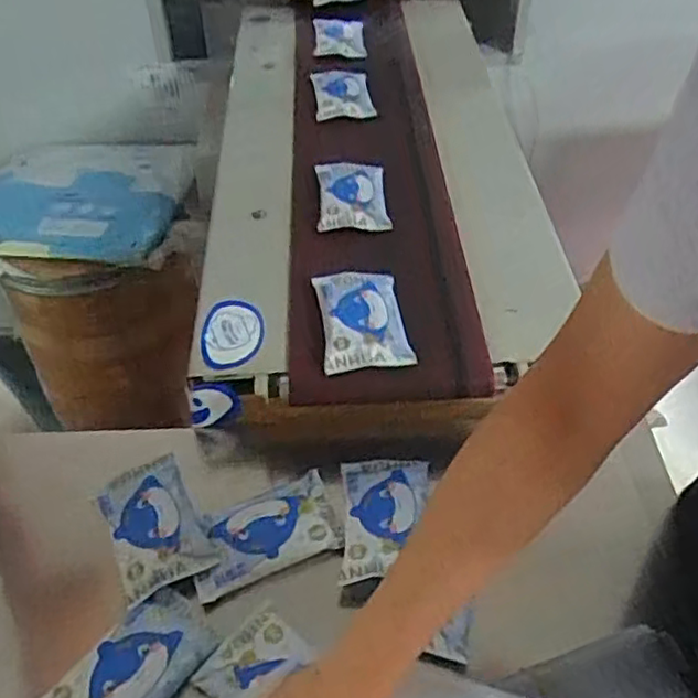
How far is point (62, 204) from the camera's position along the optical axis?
53.48 inches

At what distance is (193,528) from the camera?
0.673 metres

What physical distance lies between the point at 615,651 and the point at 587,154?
1.445m

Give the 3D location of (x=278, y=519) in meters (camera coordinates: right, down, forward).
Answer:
(-0.065, 0.158, 0.685)

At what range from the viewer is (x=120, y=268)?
1274 mm

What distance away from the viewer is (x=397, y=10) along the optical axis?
1.454 meters

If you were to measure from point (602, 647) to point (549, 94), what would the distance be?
1.389m

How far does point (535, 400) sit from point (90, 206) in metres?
1.116

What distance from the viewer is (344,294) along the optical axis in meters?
0.788

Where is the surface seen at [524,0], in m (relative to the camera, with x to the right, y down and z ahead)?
(0.361, -0.717, 1.521)

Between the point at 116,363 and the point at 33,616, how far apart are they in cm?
55.6

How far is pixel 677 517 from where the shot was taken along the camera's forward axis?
70.1 cm

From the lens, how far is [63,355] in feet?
4.474

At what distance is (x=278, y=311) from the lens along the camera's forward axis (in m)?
0.905

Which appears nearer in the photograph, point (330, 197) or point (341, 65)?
point (330, 197)

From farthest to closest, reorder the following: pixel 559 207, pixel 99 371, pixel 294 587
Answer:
pixel 559 207, pixel 99 371, pixel 294 587

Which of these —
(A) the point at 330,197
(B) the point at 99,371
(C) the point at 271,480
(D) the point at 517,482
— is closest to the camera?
(D) the point at 517,482

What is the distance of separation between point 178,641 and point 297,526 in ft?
0.457

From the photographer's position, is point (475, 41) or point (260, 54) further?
point (475, 41)

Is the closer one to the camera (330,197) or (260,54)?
(330,197)

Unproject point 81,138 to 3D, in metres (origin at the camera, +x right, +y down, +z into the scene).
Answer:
(-0.534, -0.420, 1.475)

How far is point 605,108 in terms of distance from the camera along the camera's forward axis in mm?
1784

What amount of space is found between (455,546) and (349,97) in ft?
2.864
